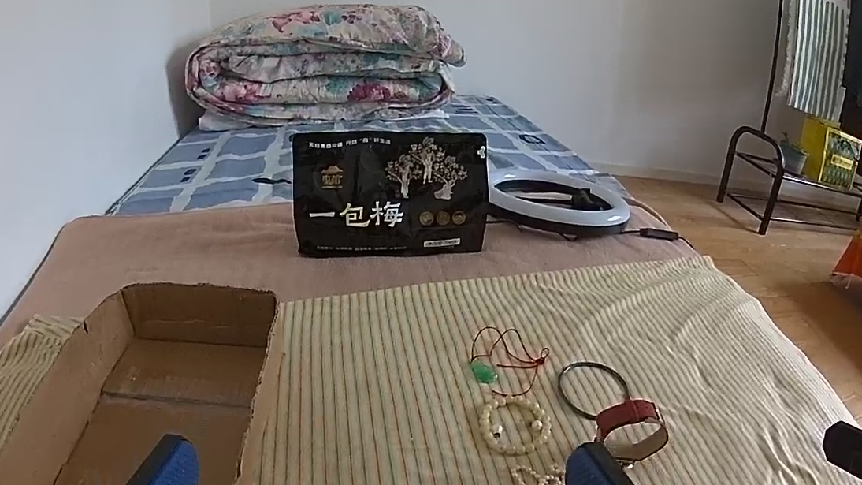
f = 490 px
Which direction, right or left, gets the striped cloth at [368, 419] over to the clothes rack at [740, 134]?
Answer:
right
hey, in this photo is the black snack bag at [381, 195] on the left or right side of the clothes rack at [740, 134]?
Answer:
left
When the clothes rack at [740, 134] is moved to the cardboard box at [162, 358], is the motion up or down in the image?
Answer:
down
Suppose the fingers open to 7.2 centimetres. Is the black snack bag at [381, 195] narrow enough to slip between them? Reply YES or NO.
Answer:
NO
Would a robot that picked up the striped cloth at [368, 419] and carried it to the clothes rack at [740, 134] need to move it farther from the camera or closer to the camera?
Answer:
farther
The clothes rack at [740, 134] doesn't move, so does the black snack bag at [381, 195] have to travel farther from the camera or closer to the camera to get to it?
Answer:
farther
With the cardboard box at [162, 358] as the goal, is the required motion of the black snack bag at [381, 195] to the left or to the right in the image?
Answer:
left
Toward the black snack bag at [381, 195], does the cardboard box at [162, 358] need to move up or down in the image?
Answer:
up
